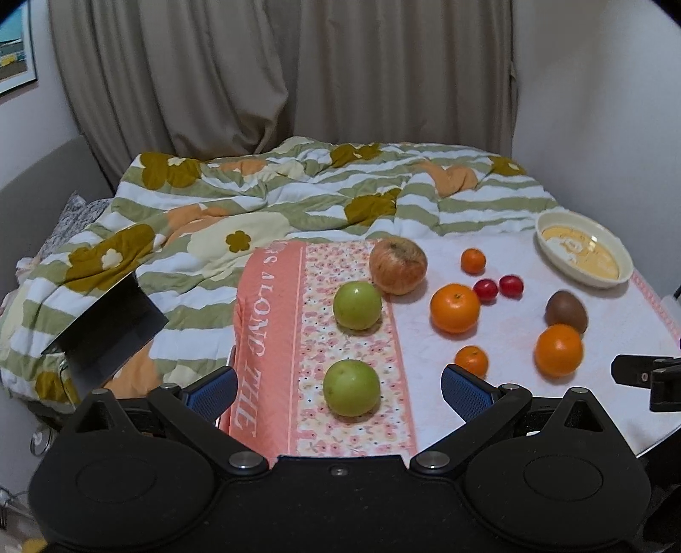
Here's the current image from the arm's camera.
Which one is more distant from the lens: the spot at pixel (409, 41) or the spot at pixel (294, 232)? spot at pixel (409, 41)
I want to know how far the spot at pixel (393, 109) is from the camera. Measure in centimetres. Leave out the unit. 131.9
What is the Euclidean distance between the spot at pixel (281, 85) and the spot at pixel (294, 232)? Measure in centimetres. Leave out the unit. 77.1
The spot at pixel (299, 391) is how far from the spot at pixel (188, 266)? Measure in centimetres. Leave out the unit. 59.1
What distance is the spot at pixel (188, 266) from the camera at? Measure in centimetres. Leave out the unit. 75.4
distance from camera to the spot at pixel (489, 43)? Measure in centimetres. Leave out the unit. 102.7
